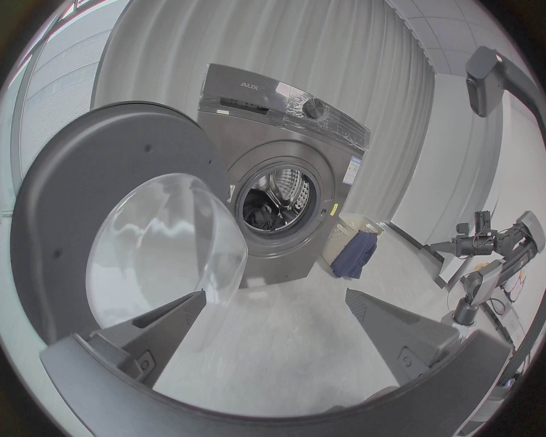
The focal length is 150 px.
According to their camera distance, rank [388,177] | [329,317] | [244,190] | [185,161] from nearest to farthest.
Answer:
[185,161] → [244,190] → [329,317] → [388,177]

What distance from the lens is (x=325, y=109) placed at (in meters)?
0.366

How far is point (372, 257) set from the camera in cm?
122.0

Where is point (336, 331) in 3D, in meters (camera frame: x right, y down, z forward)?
(0.309, 0.552, 0.572)

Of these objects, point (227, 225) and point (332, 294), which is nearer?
point (227, 225)

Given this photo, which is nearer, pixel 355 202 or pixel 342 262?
pixel 342 262

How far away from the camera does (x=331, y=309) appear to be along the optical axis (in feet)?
2.243

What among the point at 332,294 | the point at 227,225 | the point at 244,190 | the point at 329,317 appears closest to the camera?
the point at 227,225

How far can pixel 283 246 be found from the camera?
618 mm

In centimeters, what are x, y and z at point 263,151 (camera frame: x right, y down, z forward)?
(-2.7, -18.6, 38.9)

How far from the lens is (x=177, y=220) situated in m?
0.181

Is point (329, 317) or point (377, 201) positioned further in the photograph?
point (377, 201)

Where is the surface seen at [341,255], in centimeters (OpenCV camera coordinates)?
(42.8, 23.6, 85.1)

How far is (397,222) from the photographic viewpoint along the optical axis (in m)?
1.986

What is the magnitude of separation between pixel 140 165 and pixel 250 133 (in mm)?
295

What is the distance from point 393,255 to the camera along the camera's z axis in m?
1.330

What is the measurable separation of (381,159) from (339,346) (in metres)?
1.691

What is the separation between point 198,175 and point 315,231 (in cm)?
53.6

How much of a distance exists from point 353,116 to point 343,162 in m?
0.855

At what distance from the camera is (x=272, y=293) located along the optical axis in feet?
2.338

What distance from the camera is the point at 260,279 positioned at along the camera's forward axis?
27.10 inches

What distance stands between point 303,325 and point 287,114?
818 millimetres

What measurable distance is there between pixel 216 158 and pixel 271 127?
0.188 meters
